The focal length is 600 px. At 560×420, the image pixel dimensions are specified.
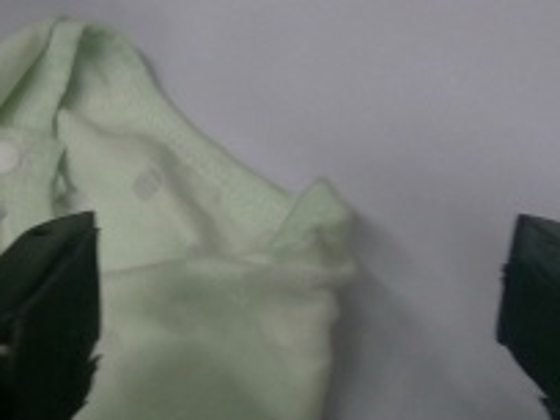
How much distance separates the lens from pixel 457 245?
0.137 m

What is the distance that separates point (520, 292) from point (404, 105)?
8.6 centimetres

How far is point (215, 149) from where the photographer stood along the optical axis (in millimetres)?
161

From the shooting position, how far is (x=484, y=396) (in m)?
0.118

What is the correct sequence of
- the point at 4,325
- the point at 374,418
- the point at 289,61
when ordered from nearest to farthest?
the point at 4,325, the point at 374,418, the point at 289,61

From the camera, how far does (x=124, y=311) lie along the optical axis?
13.5 centimetres

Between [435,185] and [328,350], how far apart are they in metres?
0.051

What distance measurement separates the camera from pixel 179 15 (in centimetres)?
19.8

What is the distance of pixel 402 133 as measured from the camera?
0.515ft

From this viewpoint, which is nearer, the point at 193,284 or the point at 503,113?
the point at 193,284

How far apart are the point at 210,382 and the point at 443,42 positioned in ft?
0.376

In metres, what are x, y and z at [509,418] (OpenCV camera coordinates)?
(0.043, 0.040, 0.115)

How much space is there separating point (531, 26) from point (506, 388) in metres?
0.104

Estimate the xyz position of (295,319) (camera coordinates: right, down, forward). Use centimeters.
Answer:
(0.3, 2.3, 12.2)

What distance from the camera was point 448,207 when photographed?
0.470ft

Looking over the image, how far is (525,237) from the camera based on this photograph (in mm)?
86

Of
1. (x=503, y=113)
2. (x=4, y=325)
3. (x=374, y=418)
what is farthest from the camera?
(x=503, y=113)

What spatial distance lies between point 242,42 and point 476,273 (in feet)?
0.329

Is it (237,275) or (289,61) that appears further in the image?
(289,61)

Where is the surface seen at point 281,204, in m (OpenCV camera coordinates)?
(0.000, -0.001, 0.149)

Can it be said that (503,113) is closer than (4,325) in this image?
No

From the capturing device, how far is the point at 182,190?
14.9 cm
